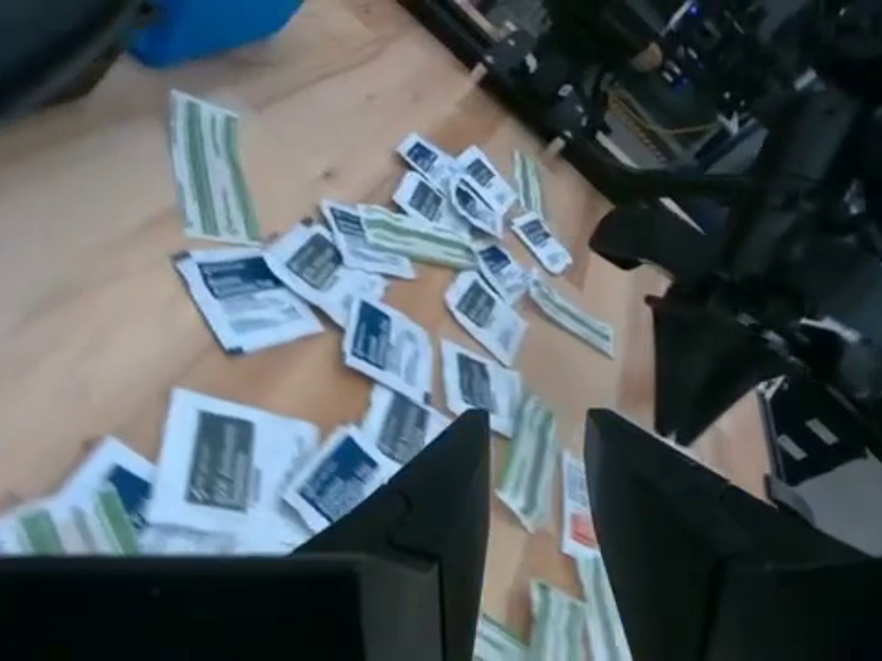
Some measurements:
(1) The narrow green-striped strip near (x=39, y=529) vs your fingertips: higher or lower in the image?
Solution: Lower
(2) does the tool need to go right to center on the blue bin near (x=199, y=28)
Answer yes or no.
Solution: No
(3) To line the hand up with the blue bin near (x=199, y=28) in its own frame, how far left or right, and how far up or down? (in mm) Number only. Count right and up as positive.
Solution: [-156, 100]
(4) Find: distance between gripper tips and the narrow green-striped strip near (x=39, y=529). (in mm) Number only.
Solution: 148
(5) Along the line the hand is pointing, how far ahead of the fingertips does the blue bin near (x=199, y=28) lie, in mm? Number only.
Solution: 236
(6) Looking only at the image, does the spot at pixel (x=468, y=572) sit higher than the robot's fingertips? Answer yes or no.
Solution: No
